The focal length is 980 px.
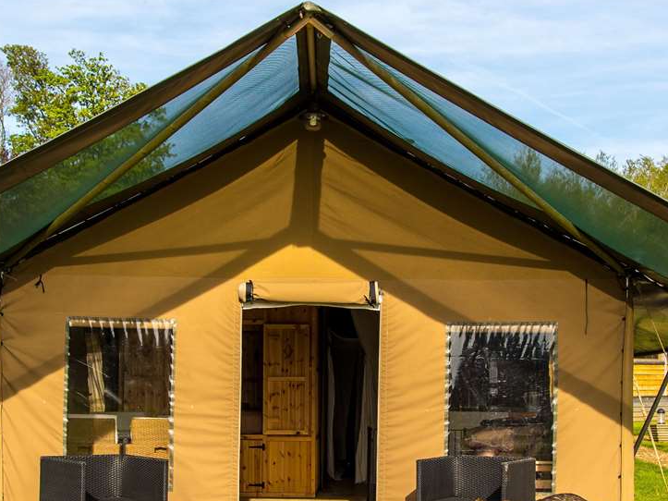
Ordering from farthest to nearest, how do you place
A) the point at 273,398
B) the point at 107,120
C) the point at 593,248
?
the point at 273,398 → the point at 593,248 → the point at 107,120

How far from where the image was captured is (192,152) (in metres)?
6.56

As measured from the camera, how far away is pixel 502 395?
7170mm

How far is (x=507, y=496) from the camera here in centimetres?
647

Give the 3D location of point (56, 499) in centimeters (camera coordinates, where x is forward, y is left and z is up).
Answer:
(631, 183, -164)

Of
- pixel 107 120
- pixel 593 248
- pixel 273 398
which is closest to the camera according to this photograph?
pixel 107 120

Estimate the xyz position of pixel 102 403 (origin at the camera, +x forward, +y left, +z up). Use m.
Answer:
(7.15, 1.72, -1.14)

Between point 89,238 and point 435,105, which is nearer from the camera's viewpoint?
point 435,105

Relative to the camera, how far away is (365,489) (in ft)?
32.6

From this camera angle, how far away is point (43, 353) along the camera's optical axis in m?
7.14

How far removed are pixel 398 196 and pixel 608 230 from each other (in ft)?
5.97

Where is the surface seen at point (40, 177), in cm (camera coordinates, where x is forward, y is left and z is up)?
(541, 163, 40)

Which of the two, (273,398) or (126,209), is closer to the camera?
(126,209)

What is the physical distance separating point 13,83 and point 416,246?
1046 inches

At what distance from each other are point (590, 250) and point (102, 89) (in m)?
19.2

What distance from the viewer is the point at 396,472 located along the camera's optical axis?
23.2 ft

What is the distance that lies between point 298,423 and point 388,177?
3610mm

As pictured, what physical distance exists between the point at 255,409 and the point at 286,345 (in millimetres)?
787

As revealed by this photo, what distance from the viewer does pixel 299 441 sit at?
9.83 meters

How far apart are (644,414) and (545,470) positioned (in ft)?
57.5

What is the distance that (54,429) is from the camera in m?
7.08

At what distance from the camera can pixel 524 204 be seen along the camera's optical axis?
676 cm

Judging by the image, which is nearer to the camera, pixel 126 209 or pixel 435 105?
pixel 435 105
